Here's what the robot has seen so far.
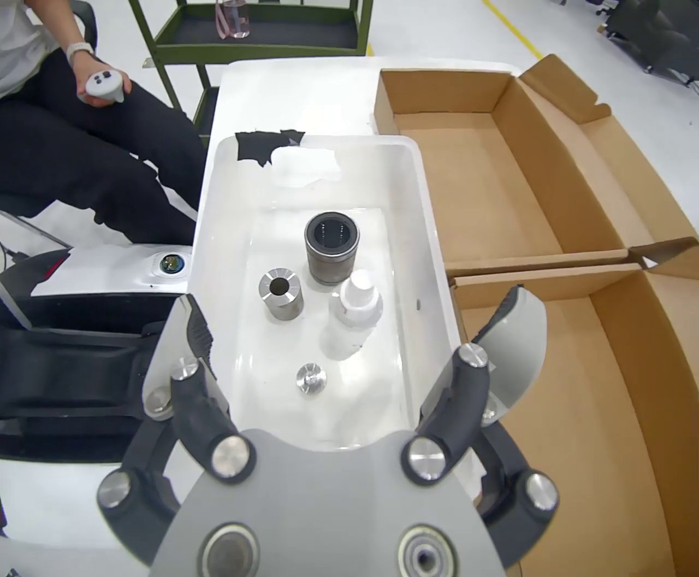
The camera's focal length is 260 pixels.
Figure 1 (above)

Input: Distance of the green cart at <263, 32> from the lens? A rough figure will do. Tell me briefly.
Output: Roughly 87 cm.
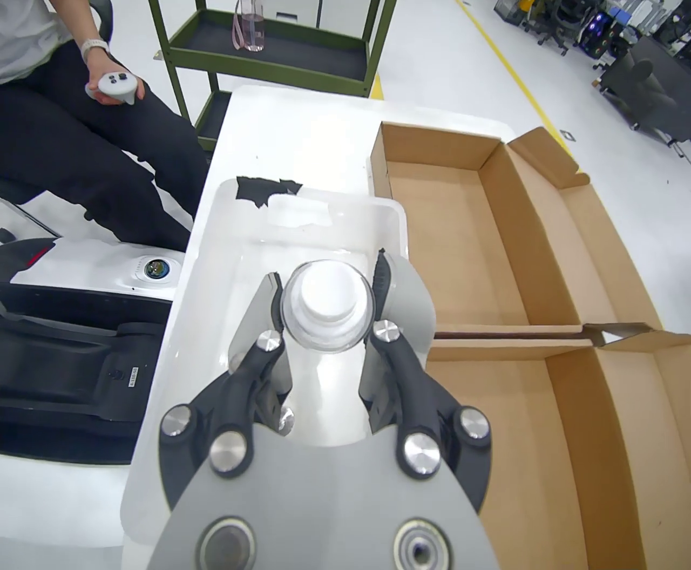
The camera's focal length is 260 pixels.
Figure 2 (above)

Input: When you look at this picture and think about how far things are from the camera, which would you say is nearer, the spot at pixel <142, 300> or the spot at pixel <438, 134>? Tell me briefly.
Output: the spot at pixel <438, 134>
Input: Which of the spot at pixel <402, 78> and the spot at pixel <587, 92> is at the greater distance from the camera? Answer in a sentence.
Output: The spot at pixel <587, 92> is the farther one.
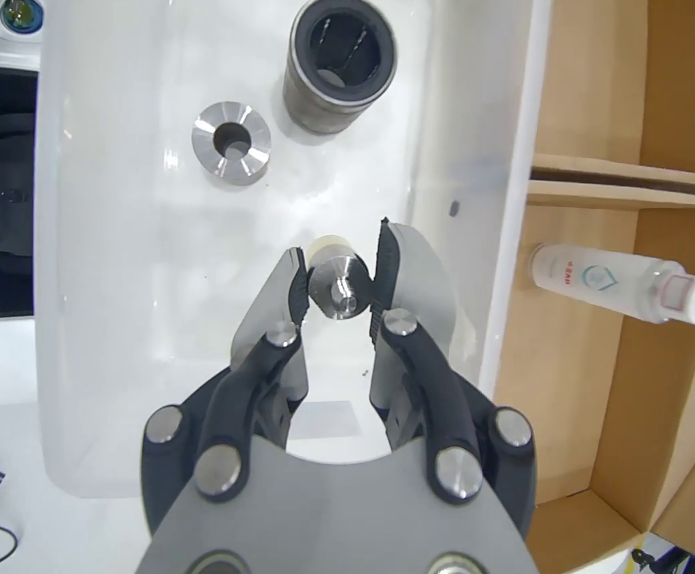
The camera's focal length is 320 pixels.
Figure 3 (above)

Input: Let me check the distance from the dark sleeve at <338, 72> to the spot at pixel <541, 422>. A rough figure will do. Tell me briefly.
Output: Looks like 35 cm.
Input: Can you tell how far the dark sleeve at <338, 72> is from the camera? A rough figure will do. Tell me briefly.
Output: Roughly 18 cm.
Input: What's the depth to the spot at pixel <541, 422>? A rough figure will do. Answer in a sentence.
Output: I'd say 31 cm.
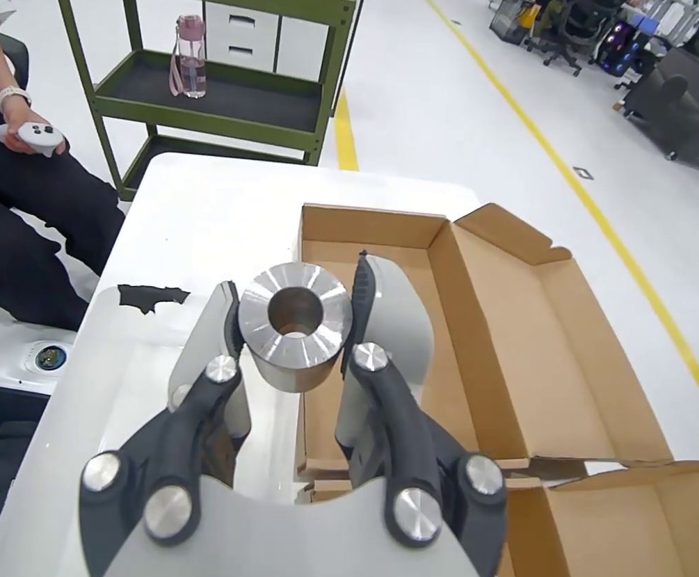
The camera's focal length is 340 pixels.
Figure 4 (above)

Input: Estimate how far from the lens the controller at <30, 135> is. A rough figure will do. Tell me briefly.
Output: Close to 49 cm.
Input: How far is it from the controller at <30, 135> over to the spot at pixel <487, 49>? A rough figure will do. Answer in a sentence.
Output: They're about 365 cm apart.
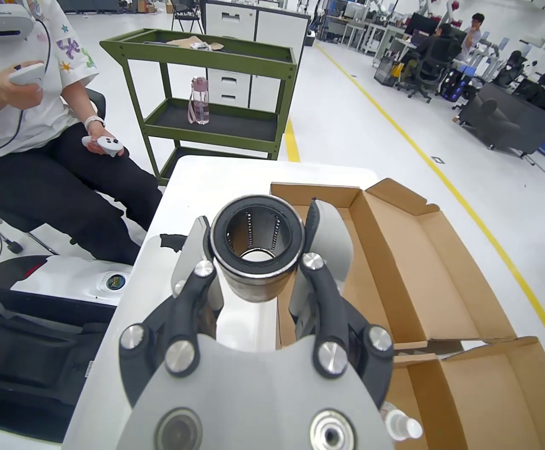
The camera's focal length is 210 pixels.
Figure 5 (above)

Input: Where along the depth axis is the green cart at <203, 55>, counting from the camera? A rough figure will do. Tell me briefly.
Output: Estimated at 69 cm.
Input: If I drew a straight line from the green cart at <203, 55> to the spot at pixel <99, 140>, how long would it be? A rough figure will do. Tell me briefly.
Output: 45 cm
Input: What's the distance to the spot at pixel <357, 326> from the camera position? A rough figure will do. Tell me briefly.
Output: Approximately 7 cm.
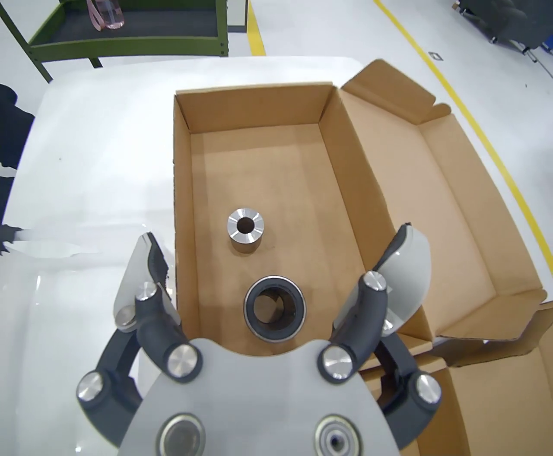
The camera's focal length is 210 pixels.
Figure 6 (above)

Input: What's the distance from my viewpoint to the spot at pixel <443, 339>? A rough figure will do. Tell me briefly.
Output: Around 16 cm.
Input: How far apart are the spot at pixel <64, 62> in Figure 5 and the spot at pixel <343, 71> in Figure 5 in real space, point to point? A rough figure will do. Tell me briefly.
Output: Estimated: 409 cm.
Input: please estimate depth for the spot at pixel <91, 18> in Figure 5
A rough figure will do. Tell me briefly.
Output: Somewhere near 399 cm.
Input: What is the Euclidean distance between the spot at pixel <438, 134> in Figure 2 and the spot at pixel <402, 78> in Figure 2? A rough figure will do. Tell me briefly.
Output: Best guess: 172 cm.
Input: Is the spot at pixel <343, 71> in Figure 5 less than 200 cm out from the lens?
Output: No
